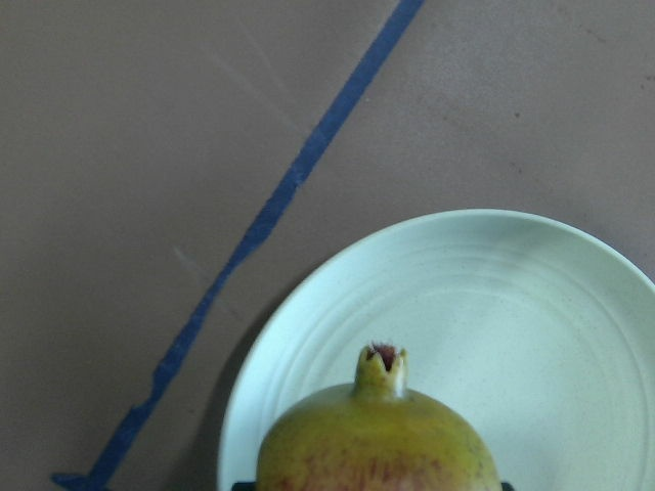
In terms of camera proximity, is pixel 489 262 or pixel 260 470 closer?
pixel 260 470

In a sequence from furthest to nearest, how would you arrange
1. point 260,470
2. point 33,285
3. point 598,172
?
point 598,172 → point 33,285 → point 260,470

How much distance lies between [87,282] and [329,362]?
0.122m

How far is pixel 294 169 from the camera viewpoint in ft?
0.762

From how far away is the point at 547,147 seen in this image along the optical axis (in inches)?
9.55

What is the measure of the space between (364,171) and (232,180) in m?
0.065

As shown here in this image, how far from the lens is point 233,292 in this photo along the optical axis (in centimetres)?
23.1

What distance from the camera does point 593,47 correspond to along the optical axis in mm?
244

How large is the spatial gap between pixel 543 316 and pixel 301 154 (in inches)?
5.76

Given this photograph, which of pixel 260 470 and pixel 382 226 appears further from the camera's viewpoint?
pixel 382 226

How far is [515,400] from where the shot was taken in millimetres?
238

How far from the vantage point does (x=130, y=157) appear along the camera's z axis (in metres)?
0.226

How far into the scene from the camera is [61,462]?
8.90 inches

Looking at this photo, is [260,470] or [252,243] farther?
[252,243]

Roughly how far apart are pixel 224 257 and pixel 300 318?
0.050 m

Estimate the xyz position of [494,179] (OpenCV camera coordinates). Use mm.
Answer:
(84, -33, 241)

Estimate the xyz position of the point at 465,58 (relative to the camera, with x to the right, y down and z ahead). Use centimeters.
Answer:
(6.9, -9.3, 23.8)

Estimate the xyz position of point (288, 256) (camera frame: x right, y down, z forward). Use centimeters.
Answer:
(-2.0, 0.6, 23.3)

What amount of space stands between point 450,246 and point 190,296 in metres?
0.127

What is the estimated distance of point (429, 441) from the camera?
146mm

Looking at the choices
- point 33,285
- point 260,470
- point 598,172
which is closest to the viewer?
point 260,470

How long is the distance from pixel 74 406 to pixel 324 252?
14.1cm

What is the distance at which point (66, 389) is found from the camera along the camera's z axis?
0.741 ft
